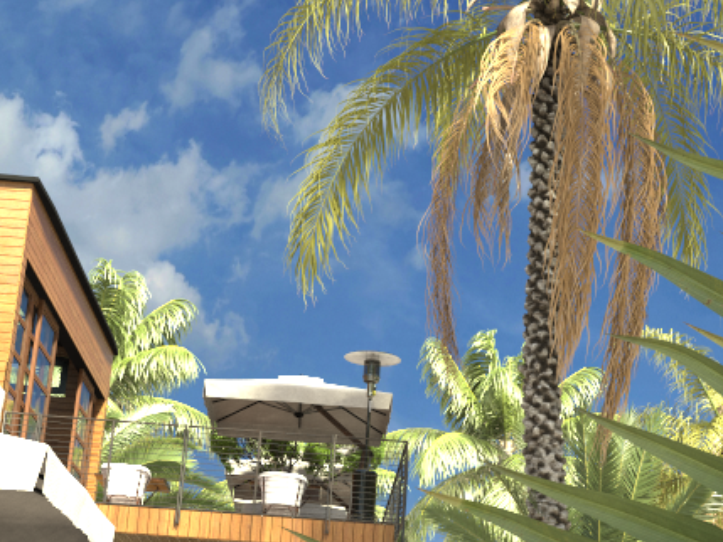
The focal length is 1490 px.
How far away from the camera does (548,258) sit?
14.7 metres

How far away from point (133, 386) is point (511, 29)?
98.8ft

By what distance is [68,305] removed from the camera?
20.9 metres

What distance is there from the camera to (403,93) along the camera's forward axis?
17217 mm

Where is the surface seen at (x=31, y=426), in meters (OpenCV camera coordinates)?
(-4.31, 2.04, 19.49)

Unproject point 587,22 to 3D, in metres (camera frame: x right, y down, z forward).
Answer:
(2.30, -2.53, 15.29)

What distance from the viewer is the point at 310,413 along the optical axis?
20147 mm

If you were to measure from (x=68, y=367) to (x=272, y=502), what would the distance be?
25.2 feet

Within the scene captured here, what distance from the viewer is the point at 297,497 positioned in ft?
61.3

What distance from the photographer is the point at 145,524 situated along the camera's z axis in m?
17.0

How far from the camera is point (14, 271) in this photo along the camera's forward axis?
17674mm

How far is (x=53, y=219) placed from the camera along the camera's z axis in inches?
757

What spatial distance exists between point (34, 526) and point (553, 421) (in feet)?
21.5

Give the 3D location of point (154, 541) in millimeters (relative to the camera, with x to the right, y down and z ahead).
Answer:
(-2426, 3169, 17440)

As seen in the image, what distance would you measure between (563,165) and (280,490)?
6704 mm

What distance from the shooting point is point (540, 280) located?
14.6m
